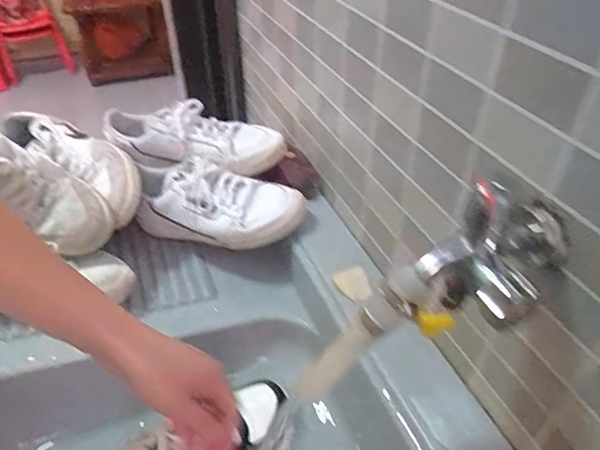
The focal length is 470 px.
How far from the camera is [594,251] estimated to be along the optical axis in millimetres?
289

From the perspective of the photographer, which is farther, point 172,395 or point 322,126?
point 322,126

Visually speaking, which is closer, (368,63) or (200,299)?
(368,63)

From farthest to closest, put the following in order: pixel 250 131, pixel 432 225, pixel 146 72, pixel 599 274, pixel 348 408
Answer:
1. pixel 146 72
2. pixel 250 131
3. pixel 348 408
4. pixel 432 225
5. pixel 599 274

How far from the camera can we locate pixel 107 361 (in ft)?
1.226

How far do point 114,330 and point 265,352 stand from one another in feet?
0.884

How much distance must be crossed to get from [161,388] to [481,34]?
357 millimetres

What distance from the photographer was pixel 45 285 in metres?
0.362

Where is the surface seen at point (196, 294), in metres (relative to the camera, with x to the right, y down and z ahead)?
(-0.138, 0.094, 0.631)

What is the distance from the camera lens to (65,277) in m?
0.373

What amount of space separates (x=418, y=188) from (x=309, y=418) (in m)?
0.311

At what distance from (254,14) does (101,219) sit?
0.422 meters

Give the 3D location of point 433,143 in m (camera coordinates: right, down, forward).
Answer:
(0.116, -0.071, 0.410)

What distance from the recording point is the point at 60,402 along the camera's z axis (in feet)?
1.861

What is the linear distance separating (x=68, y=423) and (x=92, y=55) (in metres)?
2.372

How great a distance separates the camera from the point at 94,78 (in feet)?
8.393

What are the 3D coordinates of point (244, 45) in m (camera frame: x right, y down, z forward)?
(-0.101, -0.329, 0.860)

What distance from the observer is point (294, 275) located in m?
0.637

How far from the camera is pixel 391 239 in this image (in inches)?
20.77

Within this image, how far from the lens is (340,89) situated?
54.9 cm

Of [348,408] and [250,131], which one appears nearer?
[348,408]

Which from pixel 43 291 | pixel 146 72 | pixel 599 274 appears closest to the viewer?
pixel 599 274

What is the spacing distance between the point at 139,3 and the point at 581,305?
8.432ft
